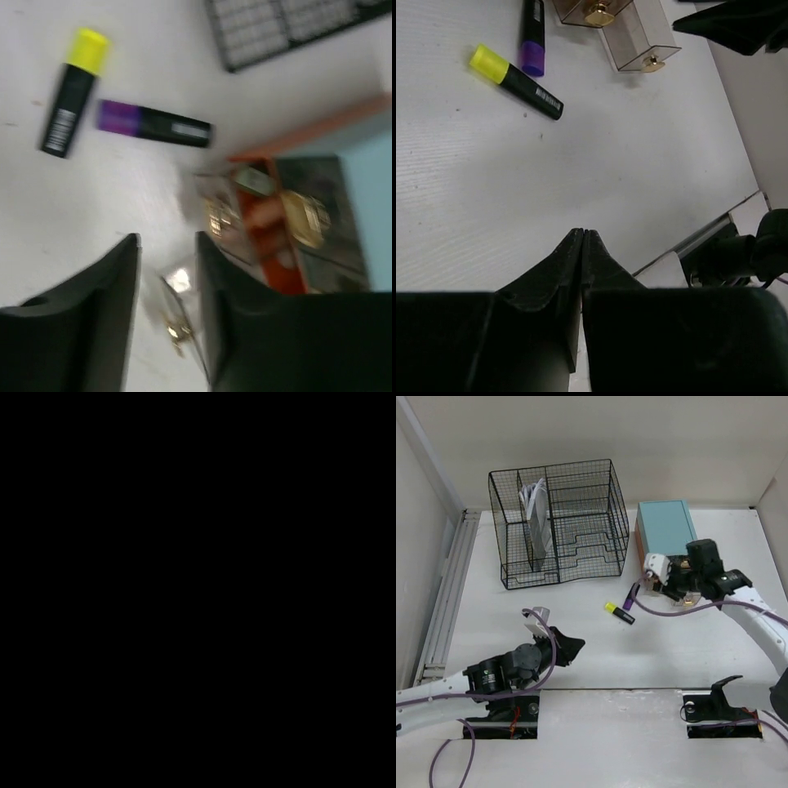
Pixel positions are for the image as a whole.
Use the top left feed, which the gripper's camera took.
- How far from the tips of my gripper is the yellow-capped black highlighter at pixel (x=71, y=90)?
- I'd put it at 0.169 metres.
- How far does the TCP still need to travel forward to reach the level of the purple-capped black marker at pixel (x=153, y=122)?
- 0.147 metres.
- Which way is the purple-capped black marker at pixel (x=153, y=122) from the fingertips, left or right, and how far?
- Just about 0.016 metres to the left.
